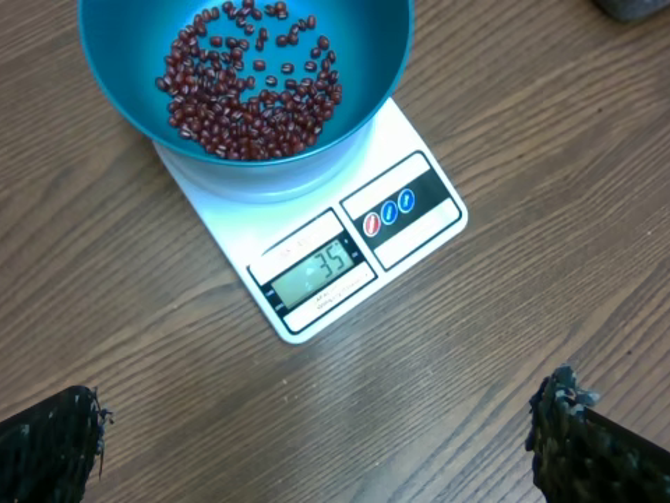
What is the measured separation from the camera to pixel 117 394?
0.934ft

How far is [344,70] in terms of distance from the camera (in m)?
0.288

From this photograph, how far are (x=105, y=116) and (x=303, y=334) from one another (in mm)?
206

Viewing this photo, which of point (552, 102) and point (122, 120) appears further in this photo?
point (552, 102)

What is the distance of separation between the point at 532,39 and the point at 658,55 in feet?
0.339

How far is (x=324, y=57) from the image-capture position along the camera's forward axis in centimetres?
28.9

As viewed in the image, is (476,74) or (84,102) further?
(476,74)

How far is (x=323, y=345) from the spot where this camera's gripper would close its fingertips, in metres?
0.209

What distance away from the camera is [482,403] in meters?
0.307

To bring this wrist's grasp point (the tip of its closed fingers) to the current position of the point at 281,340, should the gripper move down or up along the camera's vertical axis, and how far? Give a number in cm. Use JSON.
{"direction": "down", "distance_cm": 2.5}

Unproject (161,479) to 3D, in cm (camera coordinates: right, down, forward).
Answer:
(-10.9, 14.4, 28.0)

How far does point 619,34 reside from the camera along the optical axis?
1.192ft

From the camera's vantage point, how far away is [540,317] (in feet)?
1.052

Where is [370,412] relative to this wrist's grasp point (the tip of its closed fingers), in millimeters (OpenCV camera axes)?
(27, 72, 204)

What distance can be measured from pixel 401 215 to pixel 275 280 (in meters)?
0.093

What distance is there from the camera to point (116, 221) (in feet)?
0.990

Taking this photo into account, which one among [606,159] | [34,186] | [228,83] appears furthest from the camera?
[606,159]

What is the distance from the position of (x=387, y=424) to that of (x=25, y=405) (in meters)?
0.231

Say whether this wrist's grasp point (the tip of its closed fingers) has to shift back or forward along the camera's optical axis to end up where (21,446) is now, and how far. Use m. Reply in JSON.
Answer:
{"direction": "back", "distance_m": 0.025}

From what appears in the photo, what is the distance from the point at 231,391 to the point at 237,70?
20.5 cm

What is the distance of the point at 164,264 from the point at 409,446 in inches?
7.97

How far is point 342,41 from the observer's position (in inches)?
11.38

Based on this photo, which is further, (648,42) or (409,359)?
(648,42)

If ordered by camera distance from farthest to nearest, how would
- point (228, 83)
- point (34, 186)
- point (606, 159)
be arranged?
1. point (606, 159)
2. point (34, 186)
3. point (228, 83)

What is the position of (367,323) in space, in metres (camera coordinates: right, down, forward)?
(0.022, 0.049, 0.308)

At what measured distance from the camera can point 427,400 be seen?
11.97 inches

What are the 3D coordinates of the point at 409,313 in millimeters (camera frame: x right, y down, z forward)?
(51, 43, 312)
